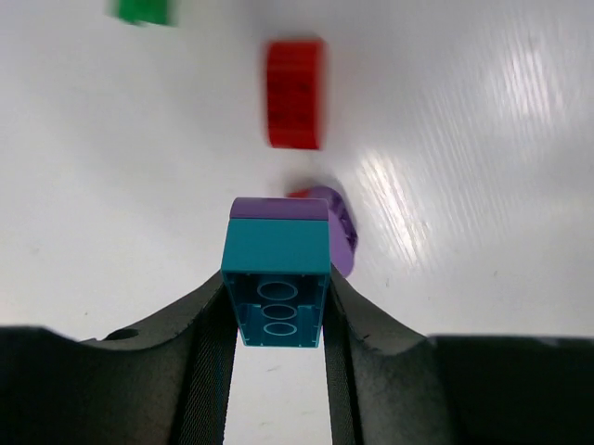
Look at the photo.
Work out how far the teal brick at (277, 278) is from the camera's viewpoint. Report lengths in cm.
11.0 cm
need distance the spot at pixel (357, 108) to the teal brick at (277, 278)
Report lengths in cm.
17.5 cm
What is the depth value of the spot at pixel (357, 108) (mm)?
248 mm
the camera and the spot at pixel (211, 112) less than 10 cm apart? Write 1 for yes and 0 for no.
0
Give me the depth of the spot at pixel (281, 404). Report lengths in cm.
37.4 cm
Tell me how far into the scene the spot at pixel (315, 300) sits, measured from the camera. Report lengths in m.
0.121 m
